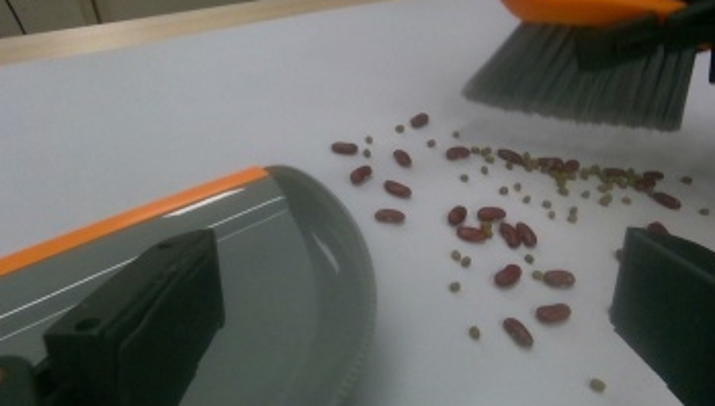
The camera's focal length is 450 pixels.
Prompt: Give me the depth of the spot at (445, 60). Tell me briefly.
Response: The spot at (445, 60) sits 15.1 in from the camera.

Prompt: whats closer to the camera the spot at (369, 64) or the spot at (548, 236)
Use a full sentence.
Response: Of the spot at (369, 64) and the spot at (548, 236), the shallower in depth is the spot at (548, 236).

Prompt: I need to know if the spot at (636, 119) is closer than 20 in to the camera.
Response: Yes.

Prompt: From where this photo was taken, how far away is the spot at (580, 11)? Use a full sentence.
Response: From where the picture was taken, the spot at (580, 11) is about 9.3 in away.

